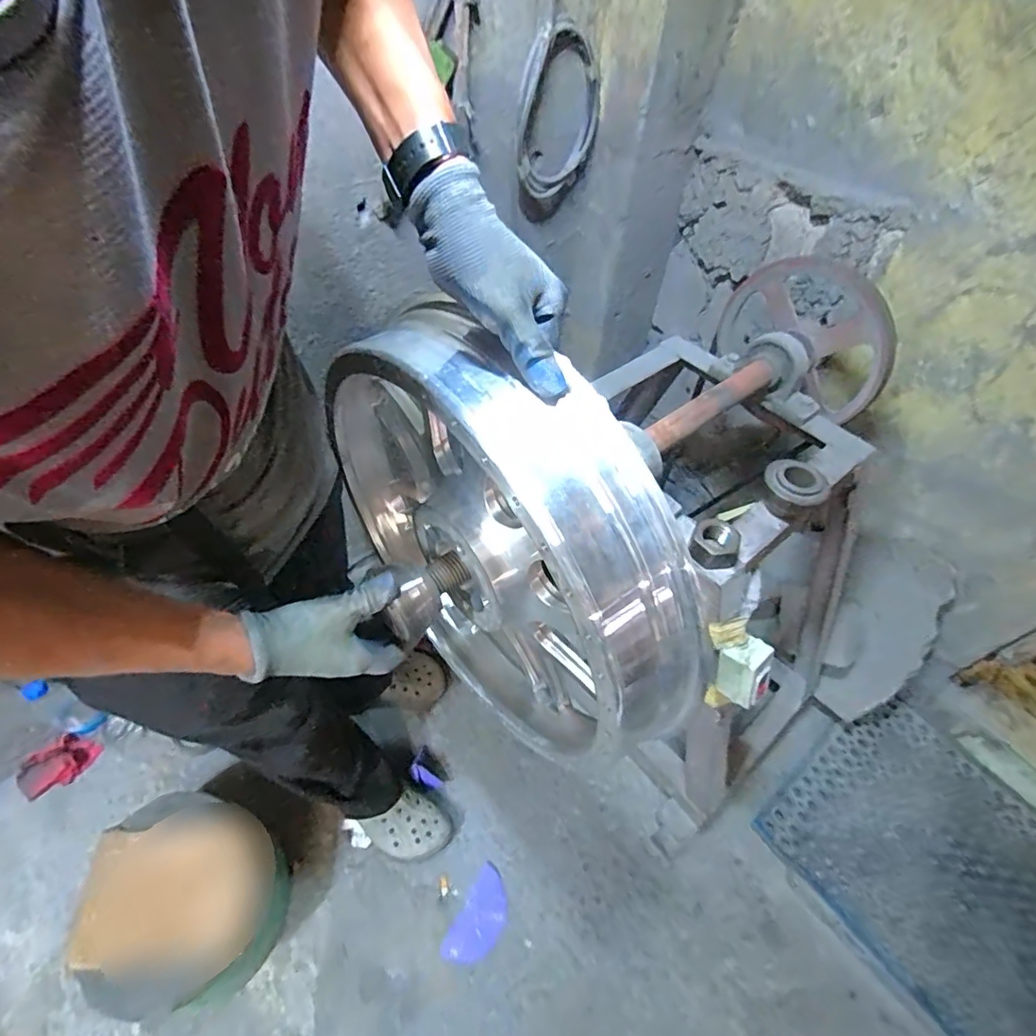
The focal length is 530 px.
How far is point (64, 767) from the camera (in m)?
0.951
